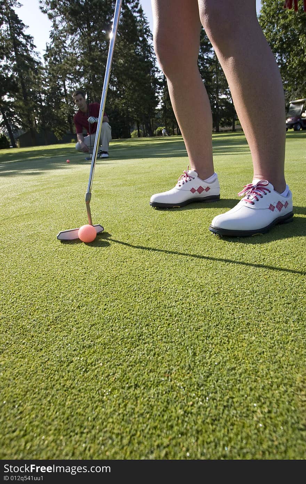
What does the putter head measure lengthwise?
12.0 cm
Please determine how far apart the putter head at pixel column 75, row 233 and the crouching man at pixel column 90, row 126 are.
366.9 cm
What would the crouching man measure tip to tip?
88.5 cm
